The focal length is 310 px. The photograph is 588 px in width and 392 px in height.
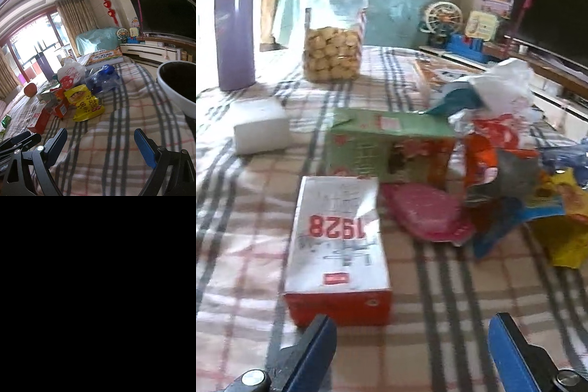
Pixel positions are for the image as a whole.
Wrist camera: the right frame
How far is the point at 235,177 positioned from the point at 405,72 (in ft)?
1.265

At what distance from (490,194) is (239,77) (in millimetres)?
415

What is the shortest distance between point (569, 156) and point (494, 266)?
108 millimetres

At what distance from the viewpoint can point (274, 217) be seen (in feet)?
0.636

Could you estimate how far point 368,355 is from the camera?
129mm

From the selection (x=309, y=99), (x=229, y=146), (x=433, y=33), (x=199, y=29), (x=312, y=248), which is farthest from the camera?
(x=199, y=29)

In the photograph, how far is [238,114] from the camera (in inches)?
9.61

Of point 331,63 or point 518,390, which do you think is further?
point 331,63

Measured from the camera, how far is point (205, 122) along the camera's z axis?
315 mm

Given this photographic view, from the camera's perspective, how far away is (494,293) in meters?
0.164

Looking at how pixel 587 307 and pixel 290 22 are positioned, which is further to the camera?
pixel 290 22

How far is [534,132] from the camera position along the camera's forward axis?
0.343 meters

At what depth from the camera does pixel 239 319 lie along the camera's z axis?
13.6cm

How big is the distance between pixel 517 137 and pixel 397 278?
0.130 m

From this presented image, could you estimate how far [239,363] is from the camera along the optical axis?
11.7cm

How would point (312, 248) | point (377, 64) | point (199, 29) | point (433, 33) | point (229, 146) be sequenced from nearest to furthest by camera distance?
point (312, 248), point (229, 146), point (377, 64), point (433, 33), point (199, 29)

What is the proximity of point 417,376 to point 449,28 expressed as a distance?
2.017 meters

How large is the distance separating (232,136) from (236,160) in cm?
5.3

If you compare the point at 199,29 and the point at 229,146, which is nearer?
the point at 229,146

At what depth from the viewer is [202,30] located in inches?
105.47

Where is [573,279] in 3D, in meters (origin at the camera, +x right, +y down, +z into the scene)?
(0.119, 0.052, 0.170)

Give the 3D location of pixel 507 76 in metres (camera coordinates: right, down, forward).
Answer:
(0.082, -0.090, 0.201)

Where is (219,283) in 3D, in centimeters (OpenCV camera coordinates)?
(-10.0, 4.6, 15.1)
